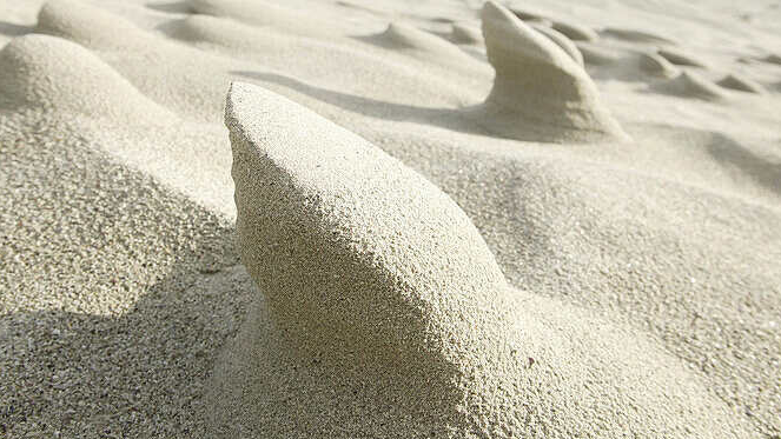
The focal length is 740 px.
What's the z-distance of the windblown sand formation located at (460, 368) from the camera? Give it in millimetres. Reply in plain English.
I'd estimate 245 millimeters.

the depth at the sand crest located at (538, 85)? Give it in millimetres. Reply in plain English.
The camera is 525 millimeters from the sand crest located at (538, 85).

